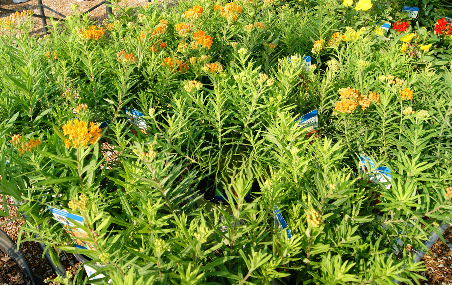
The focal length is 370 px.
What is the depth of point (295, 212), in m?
0.594
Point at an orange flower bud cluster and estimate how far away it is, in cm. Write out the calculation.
Pixel: (80, 133)
Edges: (63, 133), (100, 133)
Apparent span = 100 − 63 = 37 px
True span ≈ 5.7 cm
Distance = focal length × true span ÷ apparent span = 370 × 5.7 ÷ 37 = 57.0 cm
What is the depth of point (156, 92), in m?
0.868
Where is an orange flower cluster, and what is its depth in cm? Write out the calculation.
Pixel: (355, 100)
Edges: (336, 103), (379, 97)
Apparent span = √((379 − 336)² + (103 − 97)²) = 43 px
True span ≈ 9.2 cm
Distance = focal length × true span ÷ apparent span = 370 × 9.2 ÷ 43 = 79.2 cm
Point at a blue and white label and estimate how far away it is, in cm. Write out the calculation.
Pixel: (281, 222)
Edges: (275, 205), (289, 239)
Apparent span = √((289 − 275)² + (239 − 205)²) = 37 px
True span ≈ 6.0 cm
Distance = focal length × true span ÷ apparent span = 370 × 6.0 ÷ 37 = 60.0 cm
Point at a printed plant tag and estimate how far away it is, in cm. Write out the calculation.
Pixel: (73, 230)
Edges: (54, 207), (92, 249)
Apparent span = √((92 − 54)² + (249 − 207)²) = 57 px
True span ≈ 9.1 cm
Distance = focal length × true span ÷ apparent span = 370 × 9.1 ÷ 57 = 59.1 cm
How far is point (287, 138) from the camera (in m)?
0.658
